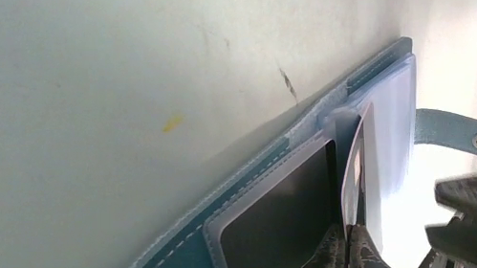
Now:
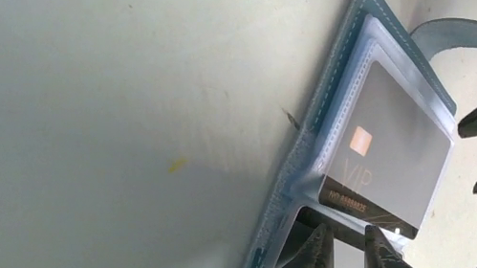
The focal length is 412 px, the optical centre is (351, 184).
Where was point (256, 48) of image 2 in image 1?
out of view
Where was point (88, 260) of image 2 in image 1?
[63, 244]
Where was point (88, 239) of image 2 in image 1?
[63, 215]
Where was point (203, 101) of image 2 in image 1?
[202, 49]
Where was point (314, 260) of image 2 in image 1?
on the gripper
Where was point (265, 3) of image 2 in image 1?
out of view
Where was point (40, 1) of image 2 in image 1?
out of view
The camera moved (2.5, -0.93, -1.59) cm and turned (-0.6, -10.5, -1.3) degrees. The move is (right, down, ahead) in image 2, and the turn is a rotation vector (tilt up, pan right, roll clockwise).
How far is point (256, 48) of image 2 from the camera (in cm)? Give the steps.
In image 1: out of view, so can't triangulate
Depth by eye ≈ 12.1 cm
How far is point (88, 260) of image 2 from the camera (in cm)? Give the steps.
In image 1: (63, 244)
Lens distortion: small
Corrected for the turn = (63, 244) rotated by (0.6, 10.5, 1.3) degrees = (163, 229)
Shift in x = 163 - 88 = 75 px
Pixels from centre = 163 - 351 = -188 px
Depth = (focal length * move right - pixels from centre * move ahead) / shift = (412 * 2.5 - (-188) * (-1.59)) / 75 = (1030 - 298.92) / 75 = 731.08 / 75 = 9.7 cm
